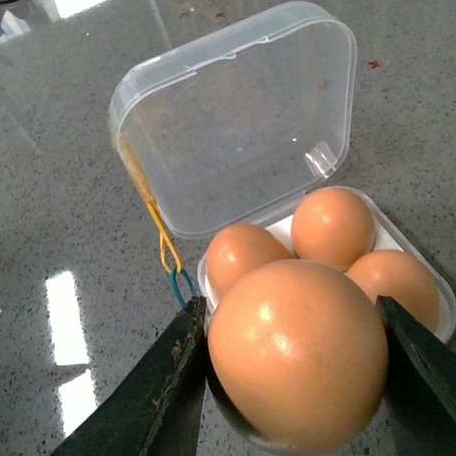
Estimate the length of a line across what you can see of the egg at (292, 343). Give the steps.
True size: about 3.8 cm
Edges: (234, 285), (369, 420)
Size in the image = sqrt((369 - 234)^2 + (420 - 285)^2) = 191 px
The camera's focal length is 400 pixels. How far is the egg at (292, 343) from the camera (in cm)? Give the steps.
Distance from the camera = focal length * true size / size in the image = 400 * 3.8 / 191 = 8.0 cm
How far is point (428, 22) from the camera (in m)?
0.379
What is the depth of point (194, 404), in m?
0.085
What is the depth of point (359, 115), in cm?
31.5
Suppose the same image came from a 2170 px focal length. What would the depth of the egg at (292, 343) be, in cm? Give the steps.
Distance from the camera = focal length * true size / size in the image = 2170 * 3.8 / 191 = 43.2 cm
